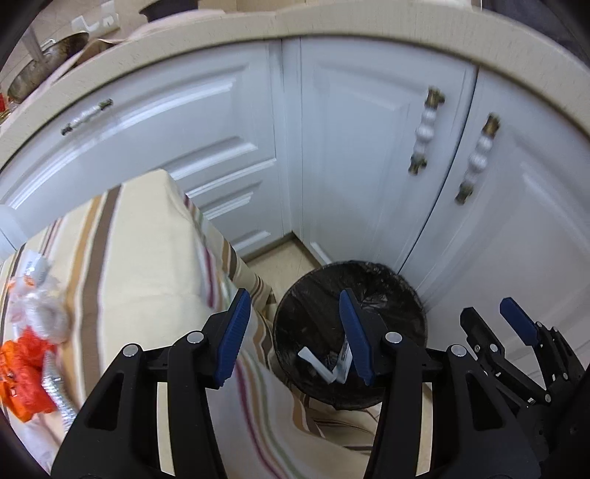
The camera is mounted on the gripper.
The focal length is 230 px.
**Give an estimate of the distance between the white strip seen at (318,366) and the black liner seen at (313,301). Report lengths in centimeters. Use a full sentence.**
distance from the white strip seen at (318,366) to the black liner seen at (313,301) is roughly 12.8 centimeters

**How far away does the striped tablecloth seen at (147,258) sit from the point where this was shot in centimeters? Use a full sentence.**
Seen from the camera, the striped tablecloth seen at (147,258) lies at a depth of 16.7 centimeters.

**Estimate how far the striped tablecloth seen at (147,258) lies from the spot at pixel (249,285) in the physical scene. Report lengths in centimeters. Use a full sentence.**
The actual distance between the spot at pixel (249,285) and the striped tablecloth seen at (147,258) is close to 34.2 centimeters.

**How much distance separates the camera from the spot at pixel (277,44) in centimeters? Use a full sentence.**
Measured from the camera, the spot at pixel (277,44) is 35.7 centimeters away.

